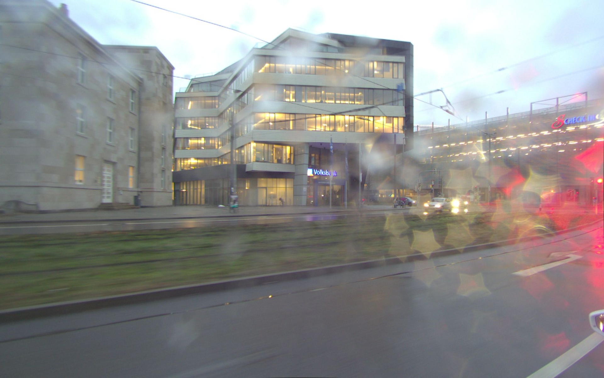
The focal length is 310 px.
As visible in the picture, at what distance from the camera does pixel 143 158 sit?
30.7 metres

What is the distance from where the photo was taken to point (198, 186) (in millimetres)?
48934

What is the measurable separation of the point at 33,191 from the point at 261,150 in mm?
27130

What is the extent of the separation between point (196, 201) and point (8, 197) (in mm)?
26015

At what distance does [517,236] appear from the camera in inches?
405

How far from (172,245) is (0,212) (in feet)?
49.9

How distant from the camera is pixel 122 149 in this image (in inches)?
1103

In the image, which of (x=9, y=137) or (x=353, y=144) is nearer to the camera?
(x=9, y=137)

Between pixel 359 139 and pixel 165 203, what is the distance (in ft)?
83.3

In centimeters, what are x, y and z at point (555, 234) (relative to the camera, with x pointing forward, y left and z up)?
(1187, -961, -160)

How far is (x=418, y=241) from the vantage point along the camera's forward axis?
908cm

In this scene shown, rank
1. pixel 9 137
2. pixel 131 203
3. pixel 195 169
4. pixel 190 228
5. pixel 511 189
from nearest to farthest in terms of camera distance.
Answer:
pixel 190 228 → pixel 9 137 → pixel 131 203 → pixel 195 169 → pixel 511 189

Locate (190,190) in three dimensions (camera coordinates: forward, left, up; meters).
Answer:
(42.05, 15.48, 0.16)

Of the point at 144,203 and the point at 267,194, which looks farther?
the point at 267,194

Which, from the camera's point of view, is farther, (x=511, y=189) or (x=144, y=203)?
(x=511, y=189)

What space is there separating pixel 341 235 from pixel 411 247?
270 centimetres

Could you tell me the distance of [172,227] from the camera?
12539 mm

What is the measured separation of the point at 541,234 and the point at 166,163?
110ft

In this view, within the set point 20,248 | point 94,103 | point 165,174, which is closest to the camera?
point 20,248

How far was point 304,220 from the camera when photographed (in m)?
16.2

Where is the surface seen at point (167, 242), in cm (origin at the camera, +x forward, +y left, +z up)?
(860, 380, -137)

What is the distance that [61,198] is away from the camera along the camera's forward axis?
805 inches

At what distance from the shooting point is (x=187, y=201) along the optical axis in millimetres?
44971
